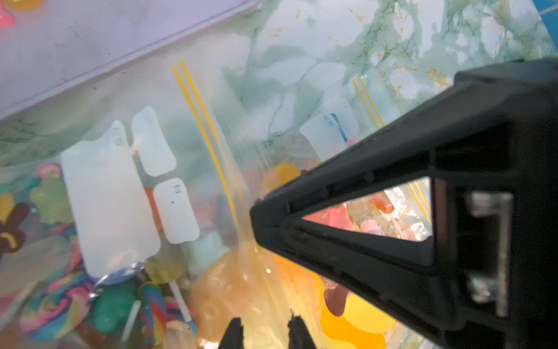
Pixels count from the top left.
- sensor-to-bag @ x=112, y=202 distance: 11.8 centimetres.
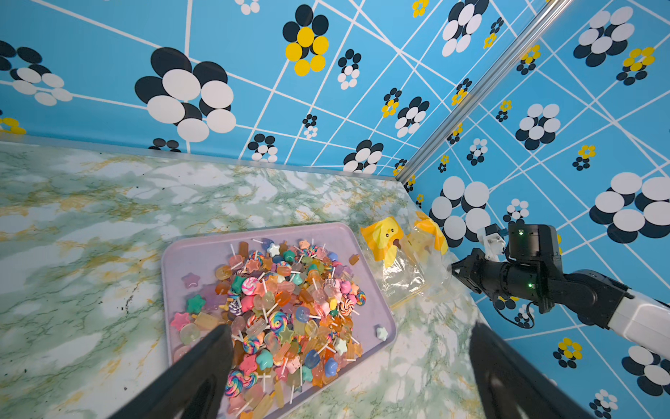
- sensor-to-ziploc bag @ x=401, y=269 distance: 60.0 centimetres.
